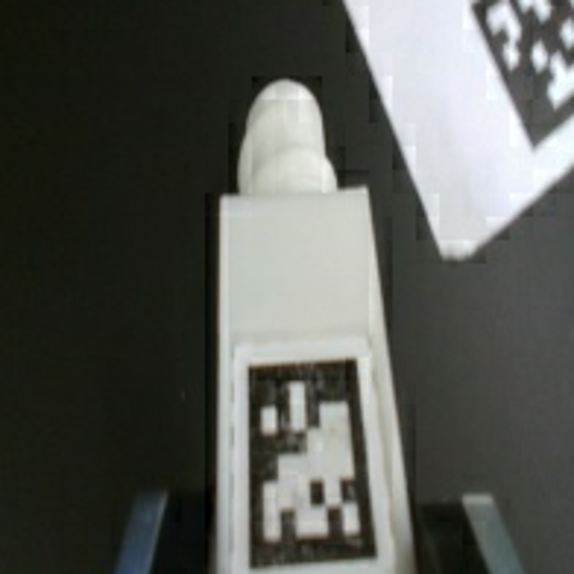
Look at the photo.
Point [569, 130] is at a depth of 20.4 centimetres.
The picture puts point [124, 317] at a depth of 17.4 centimetres.
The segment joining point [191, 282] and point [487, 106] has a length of 13.4 centimetres.
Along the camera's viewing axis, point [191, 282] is 17.9 centimetres out.
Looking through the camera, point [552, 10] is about 21.7 centimetres away.
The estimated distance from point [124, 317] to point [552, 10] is 20.5 centimetres.
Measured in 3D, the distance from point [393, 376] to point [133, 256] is 10.4 centimetres.
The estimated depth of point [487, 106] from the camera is 20.4 centimetres.
